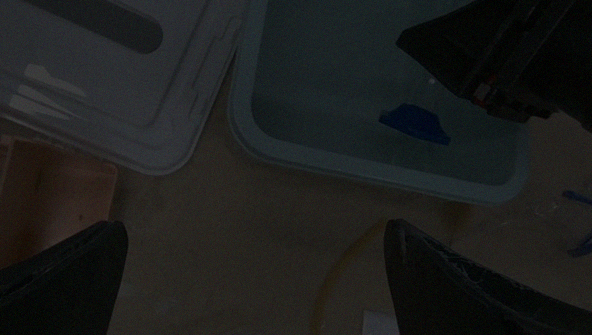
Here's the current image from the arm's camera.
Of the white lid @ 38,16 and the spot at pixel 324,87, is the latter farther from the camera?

yes

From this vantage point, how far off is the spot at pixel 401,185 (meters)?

0.299

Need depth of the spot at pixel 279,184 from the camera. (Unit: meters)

0.425

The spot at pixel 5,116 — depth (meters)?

0.352

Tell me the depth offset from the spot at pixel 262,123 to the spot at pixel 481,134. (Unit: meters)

-0.056

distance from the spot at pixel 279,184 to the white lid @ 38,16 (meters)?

0.245

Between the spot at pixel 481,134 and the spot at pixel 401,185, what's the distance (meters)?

0.110

